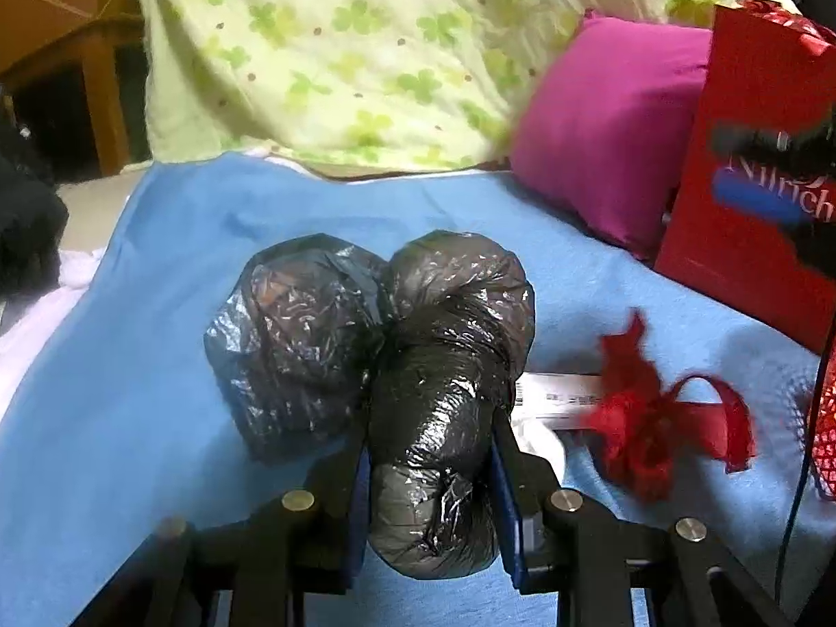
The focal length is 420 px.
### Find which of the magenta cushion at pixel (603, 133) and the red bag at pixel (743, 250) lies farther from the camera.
magenta cushion

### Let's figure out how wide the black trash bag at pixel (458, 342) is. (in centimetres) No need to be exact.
3

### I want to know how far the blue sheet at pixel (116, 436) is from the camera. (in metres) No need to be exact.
0.27

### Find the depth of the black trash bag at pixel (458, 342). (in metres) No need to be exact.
0.12

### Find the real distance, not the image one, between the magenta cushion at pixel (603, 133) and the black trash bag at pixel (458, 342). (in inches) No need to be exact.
19

